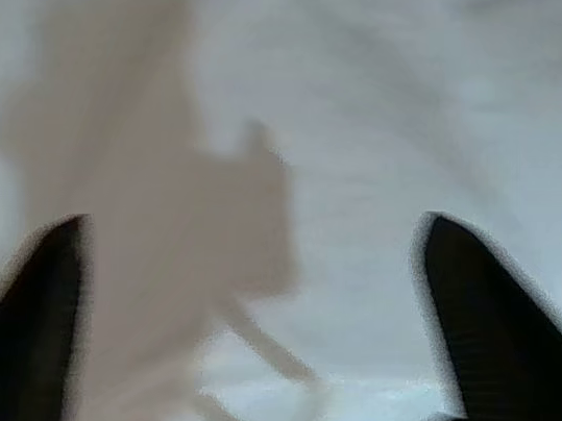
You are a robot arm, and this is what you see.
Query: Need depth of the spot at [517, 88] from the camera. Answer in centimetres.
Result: 31.7
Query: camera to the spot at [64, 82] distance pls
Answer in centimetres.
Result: 41.4
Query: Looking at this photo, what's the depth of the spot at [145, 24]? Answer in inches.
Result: 16.4
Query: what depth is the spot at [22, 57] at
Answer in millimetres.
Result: 416
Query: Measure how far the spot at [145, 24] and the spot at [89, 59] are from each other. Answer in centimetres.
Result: 4.1
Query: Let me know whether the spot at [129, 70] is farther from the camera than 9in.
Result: Yes
